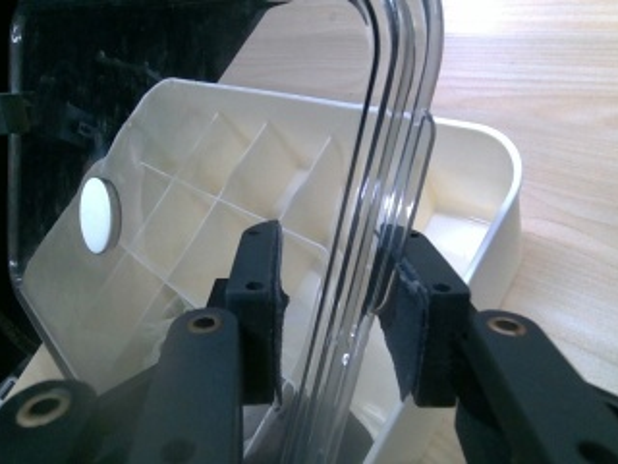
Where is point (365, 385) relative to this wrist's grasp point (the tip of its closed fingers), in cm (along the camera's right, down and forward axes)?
(2.5, 7.4, 10.8)

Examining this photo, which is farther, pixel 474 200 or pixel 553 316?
pixel 474 200

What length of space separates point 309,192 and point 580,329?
149mm

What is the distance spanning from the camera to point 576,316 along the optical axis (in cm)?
19.3

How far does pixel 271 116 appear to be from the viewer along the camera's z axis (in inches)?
10.79

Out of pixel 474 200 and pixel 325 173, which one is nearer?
pixel 474 200

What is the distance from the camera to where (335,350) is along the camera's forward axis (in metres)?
0.092

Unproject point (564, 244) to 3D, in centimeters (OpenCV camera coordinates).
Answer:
(12.4, 0.6, 20.7)

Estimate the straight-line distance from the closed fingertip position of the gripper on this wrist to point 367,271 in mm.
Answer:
24

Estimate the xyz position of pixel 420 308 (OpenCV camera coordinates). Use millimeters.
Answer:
(20, 14, 75)

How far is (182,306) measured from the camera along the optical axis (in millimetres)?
253

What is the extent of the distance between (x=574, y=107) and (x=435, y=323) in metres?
0.220

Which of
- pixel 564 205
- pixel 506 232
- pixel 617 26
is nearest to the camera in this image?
pixel 506 232

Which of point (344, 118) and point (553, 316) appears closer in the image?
point (553, 316)

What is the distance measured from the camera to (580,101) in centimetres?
23.4

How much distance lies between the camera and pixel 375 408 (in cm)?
21.3

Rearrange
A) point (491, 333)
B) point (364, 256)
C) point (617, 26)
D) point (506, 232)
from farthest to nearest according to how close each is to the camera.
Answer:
1. point (617, 26)
2. point (506, 232)
3. point (364, 256)
4. point (491, 333)

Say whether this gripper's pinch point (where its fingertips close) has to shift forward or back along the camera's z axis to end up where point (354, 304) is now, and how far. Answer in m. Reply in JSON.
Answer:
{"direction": "back", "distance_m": 0.021}

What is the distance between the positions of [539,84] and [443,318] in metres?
0.234

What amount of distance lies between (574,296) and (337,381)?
15.4 cm

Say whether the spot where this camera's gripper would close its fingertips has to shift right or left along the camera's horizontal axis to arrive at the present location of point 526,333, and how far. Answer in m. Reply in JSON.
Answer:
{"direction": "right", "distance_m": 0.030}

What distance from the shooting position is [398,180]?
0.091 meters

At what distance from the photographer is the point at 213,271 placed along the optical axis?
276mm

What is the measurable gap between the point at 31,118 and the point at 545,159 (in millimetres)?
317

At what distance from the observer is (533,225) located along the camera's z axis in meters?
0.218

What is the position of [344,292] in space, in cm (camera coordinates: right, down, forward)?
(0.8, 1.3, 9.1)

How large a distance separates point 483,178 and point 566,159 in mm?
64
